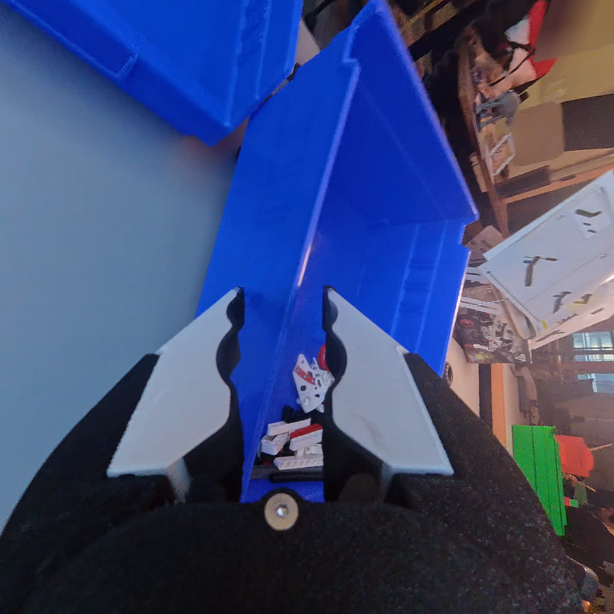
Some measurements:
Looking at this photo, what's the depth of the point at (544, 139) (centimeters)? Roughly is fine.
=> 177 cm
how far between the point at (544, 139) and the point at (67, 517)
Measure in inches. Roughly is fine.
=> 93 in
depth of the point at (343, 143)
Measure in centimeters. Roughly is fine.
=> 24 cm
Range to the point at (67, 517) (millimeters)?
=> 50 mm
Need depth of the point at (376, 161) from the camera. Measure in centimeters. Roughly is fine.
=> 26 cm
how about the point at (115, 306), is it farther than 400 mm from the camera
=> nope
